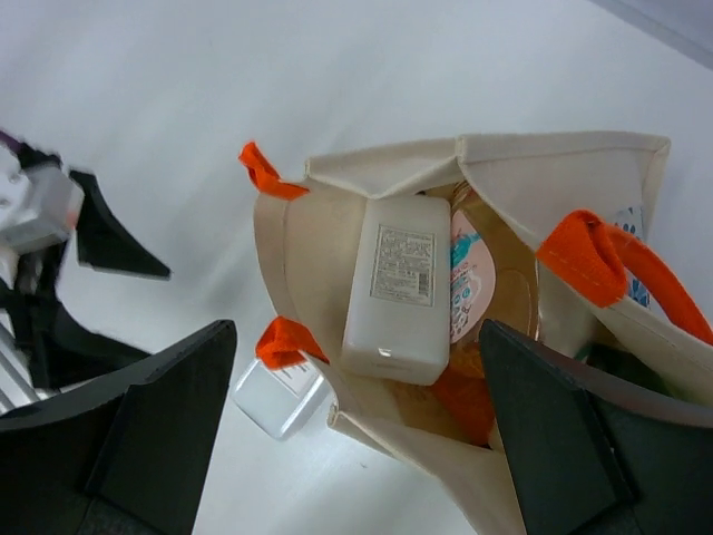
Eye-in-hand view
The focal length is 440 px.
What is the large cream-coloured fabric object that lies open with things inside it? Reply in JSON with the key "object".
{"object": "bag"}
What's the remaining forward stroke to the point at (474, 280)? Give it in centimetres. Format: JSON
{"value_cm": 11.2}
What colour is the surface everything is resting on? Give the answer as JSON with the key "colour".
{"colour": "white"}
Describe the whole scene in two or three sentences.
An open cream fabric bag with orange handles lies on a white surface, holding a white container with a printed label and an amber, see-through bottle, among other things. A small clear item with a label lies beside the bag. Dark gripper fingers reach in from the bottom of the view, and part of another gripper shows at the left.
